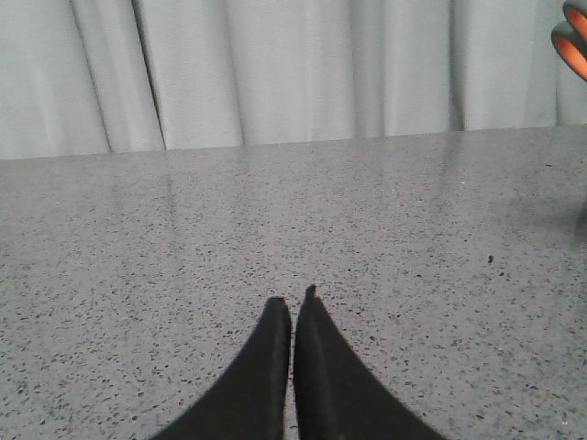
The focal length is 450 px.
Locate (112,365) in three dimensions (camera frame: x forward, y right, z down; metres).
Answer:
(0.237, -0.095, 0.085)

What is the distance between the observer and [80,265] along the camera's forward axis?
13.26 inches

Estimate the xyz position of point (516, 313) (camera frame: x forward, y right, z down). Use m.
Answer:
(0.259, 0.127, 0.064)

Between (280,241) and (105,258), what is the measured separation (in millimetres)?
133

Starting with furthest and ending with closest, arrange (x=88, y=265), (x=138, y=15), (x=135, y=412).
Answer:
(x=138, y=15), (x=88, y=265), (x=135, y=412)

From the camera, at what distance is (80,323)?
10.72 inches

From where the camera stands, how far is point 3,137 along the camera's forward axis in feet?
1.922

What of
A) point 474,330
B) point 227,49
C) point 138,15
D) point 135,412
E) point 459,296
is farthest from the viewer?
point 227,49

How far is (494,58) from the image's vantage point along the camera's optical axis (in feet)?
1.973

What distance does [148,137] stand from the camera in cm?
59.6

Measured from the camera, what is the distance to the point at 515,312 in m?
0.261

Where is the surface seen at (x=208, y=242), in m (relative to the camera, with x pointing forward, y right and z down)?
(0.359, -0.068, 0.032)

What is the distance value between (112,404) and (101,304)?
8.9 centimetres

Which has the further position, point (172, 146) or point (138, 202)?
point (172, 146)

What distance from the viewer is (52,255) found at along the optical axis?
35.3 cm

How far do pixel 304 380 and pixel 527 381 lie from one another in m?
0.171

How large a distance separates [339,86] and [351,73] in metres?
0.023

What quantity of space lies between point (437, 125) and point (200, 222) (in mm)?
390

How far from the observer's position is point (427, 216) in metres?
0.383

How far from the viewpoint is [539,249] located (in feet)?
1.066

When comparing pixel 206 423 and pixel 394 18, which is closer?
pixel 206 423

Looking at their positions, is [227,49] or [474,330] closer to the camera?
[474,330]

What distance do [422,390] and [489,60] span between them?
517mm
